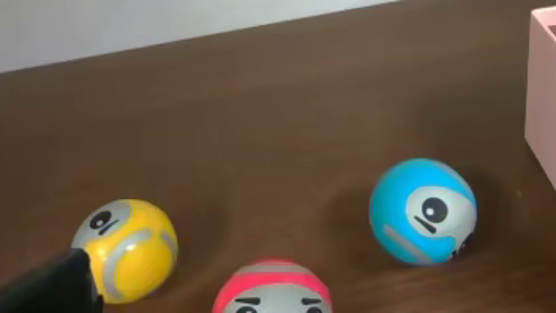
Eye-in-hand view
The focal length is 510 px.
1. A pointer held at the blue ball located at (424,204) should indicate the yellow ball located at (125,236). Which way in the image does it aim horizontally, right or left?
left
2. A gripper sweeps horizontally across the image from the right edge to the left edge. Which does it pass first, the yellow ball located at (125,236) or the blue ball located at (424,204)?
the blue ball
